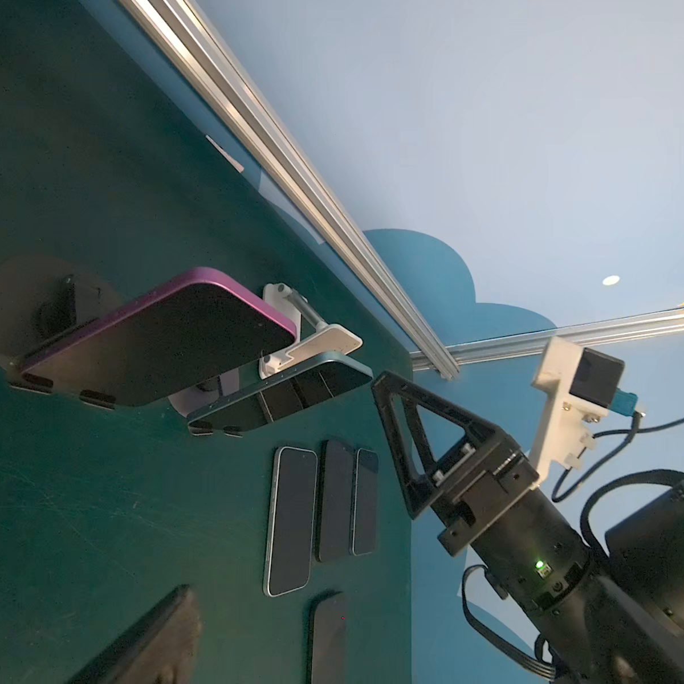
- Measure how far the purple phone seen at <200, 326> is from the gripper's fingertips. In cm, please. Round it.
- 16 centimetres
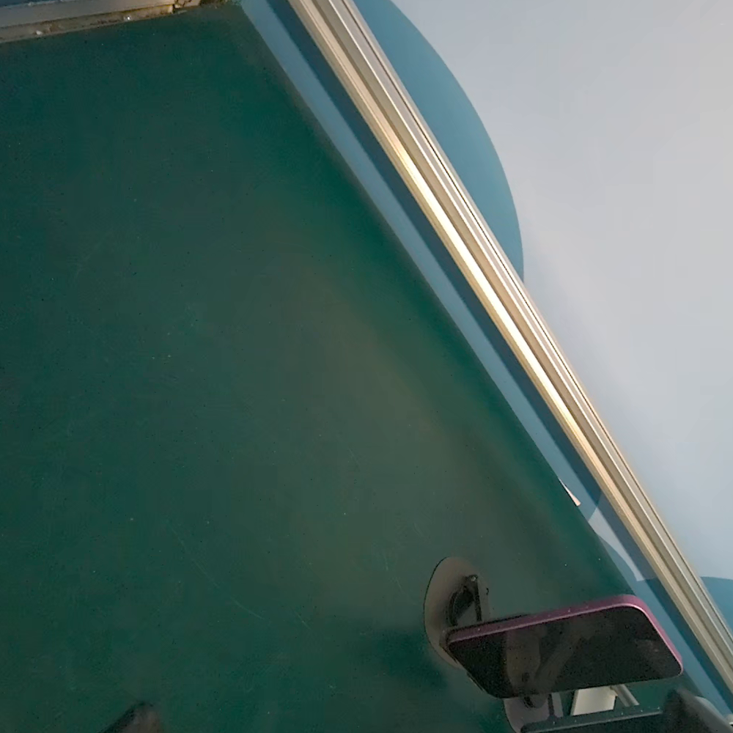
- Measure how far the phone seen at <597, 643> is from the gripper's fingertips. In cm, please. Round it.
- 25 centimetres
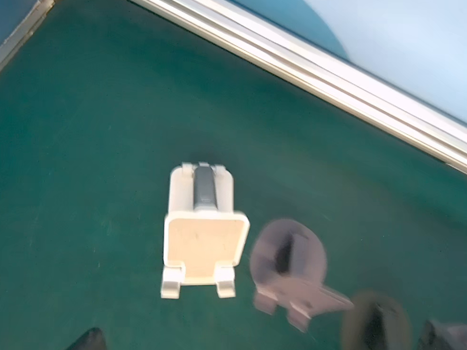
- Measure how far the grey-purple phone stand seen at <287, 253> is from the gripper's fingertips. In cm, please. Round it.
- 26 centimetres
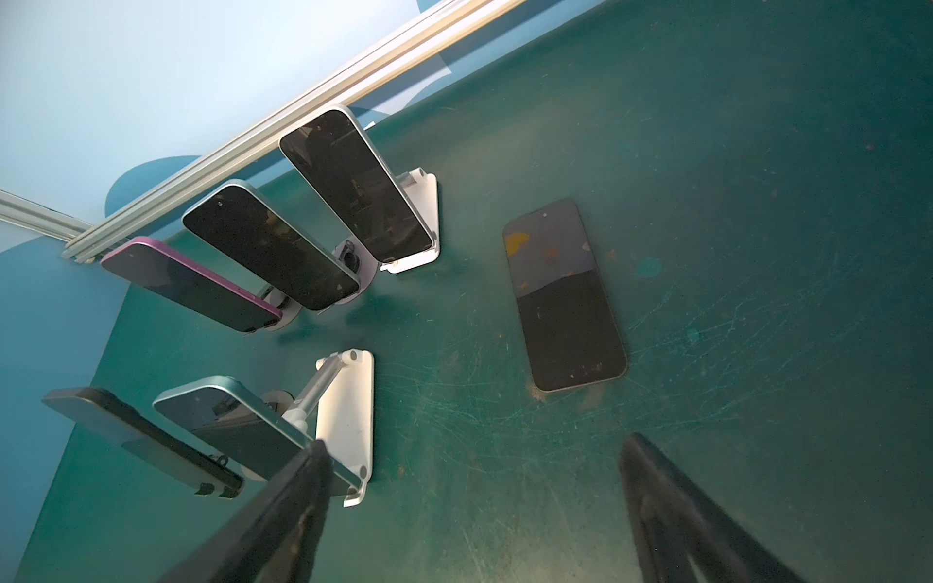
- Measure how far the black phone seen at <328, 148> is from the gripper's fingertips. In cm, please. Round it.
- 25 centimetres
